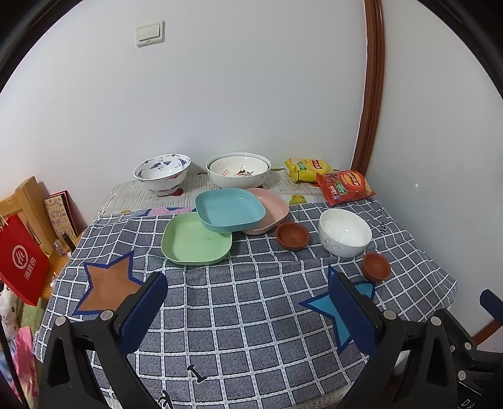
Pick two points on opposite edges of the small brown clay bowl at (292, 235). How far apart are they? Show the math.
Real size ≈ 7.2 cm
Edge pixels: (275, 236), (310, 236)
Size in the image = 310 − 275 = 35 px
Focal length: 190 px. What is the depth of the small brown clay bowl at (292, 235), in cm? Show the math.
Depth = focal length × real size / size in the image = 190 × 7.2 / 35 = 39.1 cm
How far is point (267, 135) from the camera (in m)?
0.636
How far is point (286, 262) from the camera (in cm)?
34.3
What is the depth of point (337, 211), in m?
0.415
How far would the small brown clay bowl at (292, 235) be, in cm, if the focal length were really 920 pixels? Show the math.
Depth = focal length × real size / size in the image = 920 × 7.2 / 35 = 189.3 cm
